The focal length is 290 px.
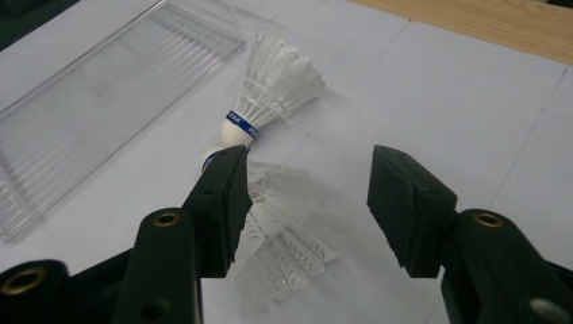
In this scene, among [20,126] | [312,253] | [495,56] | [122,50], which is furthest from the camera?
[122,50]

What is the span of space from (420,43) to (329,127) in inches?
4.49

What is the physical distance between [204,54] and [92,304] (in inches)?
10.40

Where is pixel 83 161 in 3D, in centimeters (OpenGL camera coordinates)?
(-16.7, 0.0, -24.0)

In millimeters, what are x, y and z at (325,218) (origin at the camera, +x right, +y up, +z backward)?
(24, -35, -183)

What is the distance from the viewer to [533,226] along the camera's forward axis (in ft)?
0.528

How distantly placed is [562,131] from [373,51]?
14.2 centimetres

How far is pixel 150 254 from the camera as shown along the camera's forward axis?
60mm

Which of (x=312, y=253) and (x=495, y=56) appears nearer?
(x=312, y=253)

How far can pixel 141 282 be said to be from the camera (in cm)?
5.3

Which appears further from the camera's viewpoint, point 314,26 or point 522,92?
point 314,26

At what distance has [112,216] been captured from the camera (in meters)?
0.210

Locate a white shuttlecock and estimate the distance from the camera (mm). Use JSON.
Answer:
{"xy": [284, 243], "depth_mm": 179}

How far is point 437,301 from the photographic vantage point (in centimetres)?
15.0

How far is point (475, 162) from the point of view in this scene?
0.185 m

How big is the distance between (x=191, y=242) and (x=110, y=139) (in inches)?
8.95

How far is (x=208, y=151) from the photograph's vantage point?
0.730ft

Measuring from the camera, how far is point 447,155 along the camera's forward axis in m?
0.190
